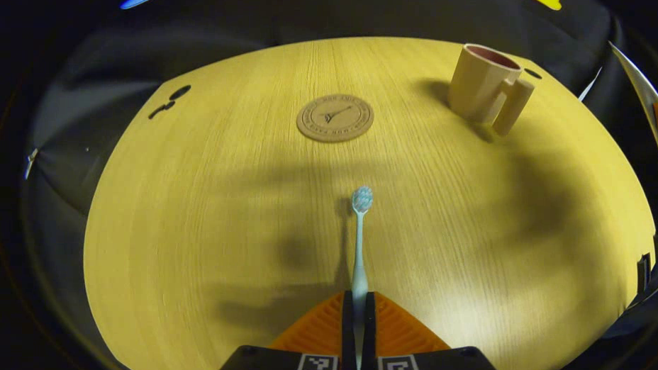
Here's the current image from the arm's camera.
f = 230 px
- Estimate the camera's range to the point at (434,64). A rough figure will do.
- 13 inches.
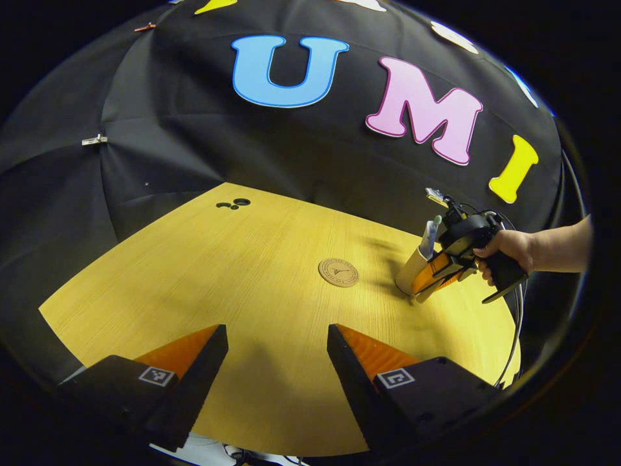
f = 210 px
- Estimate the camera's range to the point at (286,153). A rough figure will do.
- 23 inches.
